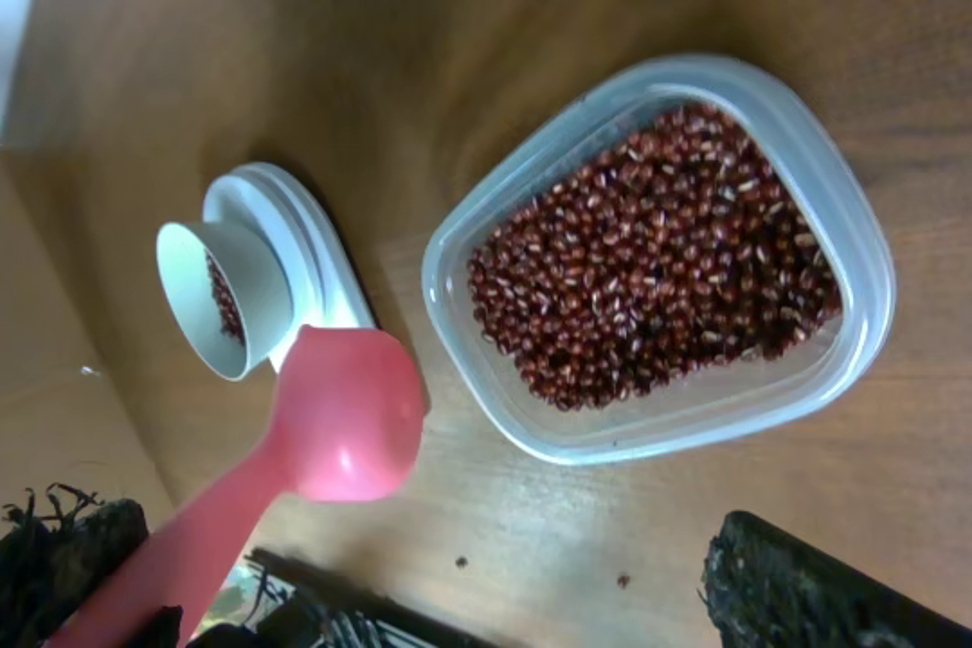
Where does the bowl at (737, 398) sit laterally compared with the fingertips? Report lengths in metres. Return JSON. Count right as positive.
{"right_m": 0.097}

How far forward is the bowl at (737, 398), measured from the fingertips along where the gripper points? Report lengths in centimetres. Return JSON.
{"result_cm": 9.1}

